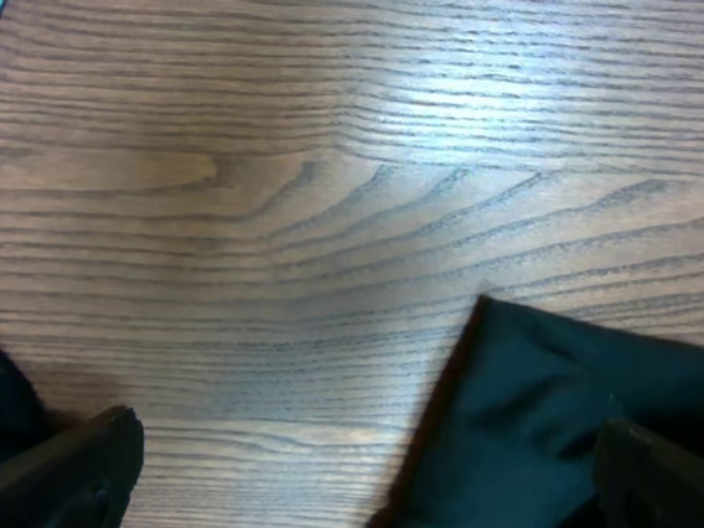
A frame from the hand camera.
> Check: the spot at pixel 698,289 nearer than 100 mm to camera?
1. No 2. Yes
1
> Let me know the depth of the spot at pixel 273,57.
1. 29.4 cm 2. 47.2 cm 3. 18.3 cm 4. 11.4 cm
3
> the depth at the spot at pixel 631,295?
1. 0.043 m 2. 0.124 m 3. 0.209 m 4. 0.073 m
3
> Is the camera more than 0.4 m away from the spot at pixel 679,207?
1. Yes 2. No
2
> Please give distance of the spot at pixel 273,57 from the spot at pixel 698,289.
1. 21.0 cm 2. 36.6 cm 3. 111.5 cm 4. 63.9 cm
1
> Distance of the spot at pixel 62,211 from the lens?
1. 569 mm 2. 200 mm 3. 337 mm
2
